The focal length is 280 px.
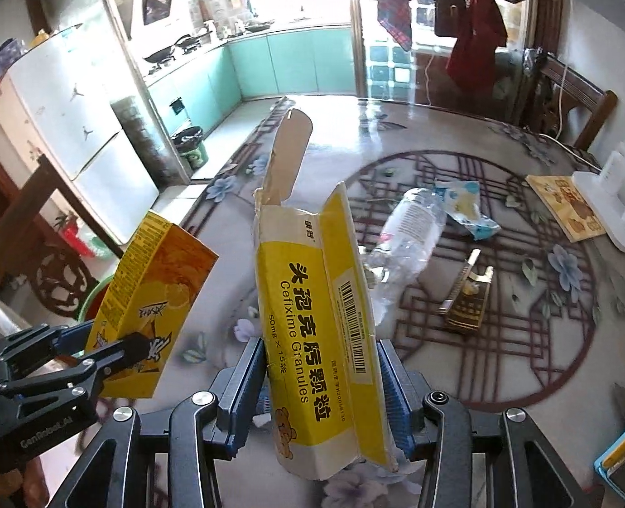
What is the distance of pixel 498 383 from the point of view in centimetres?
21.8

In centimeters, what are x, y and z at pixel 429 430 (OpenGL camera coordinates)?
(3.5, -5.2, -6.5)

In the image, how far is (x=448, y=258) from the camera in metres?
0.317

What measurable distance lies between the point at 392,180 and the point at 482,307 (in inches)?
9.52

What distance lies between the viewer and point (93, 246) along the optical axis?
143.3 centimetres

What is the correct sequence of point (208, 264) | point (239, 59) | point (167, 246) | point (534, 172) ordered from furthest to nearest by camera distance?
point (239, 59) → point (534, 172) → point (208, 264) → point (167, 246)

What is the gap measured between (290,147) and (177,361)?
27.8 cm

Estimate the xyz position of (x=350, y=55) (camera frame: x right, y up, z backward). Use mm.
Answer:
(319, 1760, -1978)

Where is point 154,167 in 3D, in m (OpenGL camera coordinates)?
(-1.173, 0.657, -1.762)

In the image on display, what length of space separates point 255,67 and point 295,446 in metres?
2.982

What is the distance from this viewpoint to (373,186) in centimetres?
40.9

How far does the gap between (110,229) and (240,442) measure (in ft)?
6.110

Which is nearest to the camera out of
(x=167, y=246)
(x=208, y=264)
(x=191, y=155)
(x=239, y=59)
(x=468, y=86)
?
(x=167, y=246)

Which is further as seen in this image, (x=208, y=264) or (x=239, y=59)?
(x=239, y=59)

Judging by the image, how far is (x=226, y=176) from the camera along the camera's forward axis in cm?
48.1

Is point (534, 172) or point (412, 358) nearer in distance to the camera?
point (412, 358)

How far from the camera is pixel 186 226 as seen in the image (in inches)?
16.43

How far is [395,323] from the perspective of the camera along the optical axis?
0.279 meters

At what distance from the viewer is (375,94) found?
1061 millimetres

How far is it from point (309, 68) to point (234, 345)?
2.663 meters

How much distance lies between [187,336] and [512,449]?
33.3 centimetres

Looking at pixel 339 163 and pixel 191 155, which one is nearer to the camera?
pixel 339 163

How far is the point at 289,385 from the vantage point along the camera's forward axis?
0.311 feet
